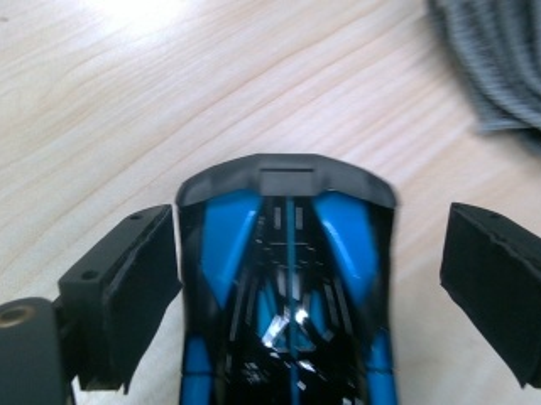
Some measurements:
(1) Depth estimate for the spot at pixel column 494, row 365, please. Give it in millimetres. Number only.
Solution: 132
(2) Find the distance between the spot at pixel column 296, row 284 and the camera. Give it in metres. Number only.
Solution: 0.092
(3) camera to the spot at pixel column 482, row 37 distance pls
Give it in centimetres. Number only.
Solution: 16.1
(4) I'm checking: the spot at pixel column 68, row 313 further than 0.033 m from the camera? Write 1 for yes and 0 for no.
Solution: 1
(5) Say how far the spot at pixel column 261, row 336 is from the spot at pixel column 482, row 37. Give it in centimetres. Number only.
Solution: 16.1
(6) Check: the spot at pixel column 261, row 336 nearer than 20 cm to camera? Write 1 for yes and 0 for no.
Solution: 1
